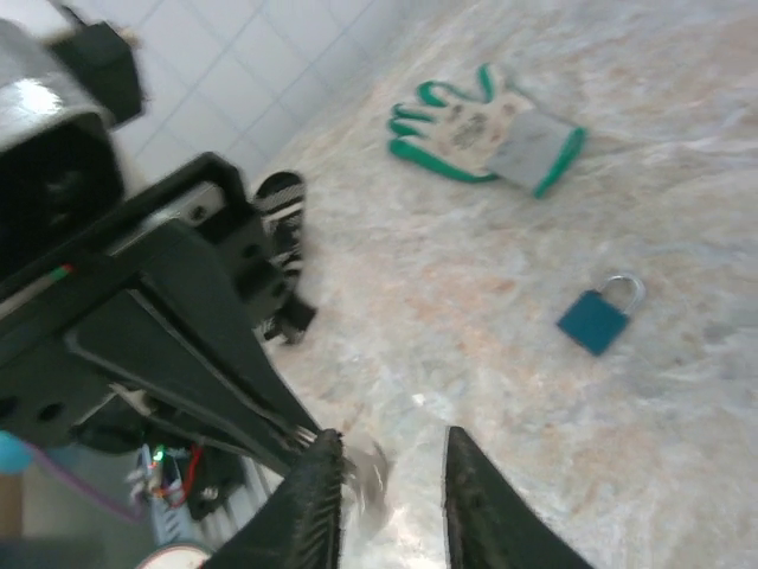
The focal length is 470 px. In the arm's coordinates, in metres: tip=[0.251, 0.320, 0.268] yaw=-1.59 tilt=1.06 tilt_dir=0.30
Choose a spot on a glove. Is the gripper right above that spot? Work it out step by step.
Glove: at (486, 125)
Spot straight below the gripper: (594, 517)
Gap right in the picture ~ -0.024 m
Gap up in the picture ~ 0.342 m
Picture right, in the arm's axes = (cos(yaw), sin(yaw)) = (cos(-1.59), sin(-1.59)) = (-0.019, -1.000)
Picture up, in the arm's axes = (-sin(yaw), cos(yaw)) = (1.000, -0.019)
Move = gap right * picture right + gap up * picture up = -0.024 * (-0.019, -1.000) + 0.342 * (1.000, -0.019) = (0.342, 0.018) m
Target = tip + move = (0.251, 0.320) + (0.342, 0.018) = (0.593, 0.338) m
Distance to move = sqrt(0.342**2 + 0.018**2) = 0.342 m
Lined up (within 0.02 m)? 0.342 >= 0.02, so no
